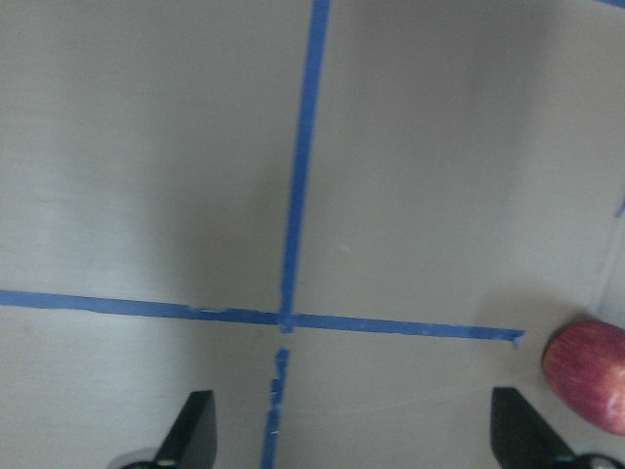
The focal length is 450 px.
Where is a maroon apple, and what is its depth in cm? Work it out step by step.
Location: (584, 357)
Edges: (583, 320), (583, 417)
Span in the image = 417 - 320 = 97 px
Real span ~ 6.9 cm
Depth = focal length * real span / span in the image = 450 * 6.9 / 97 = 32.0 cm
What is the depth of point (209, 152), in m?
0.268
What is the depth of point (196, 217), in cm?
27.8
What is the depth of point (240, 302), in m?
0.299
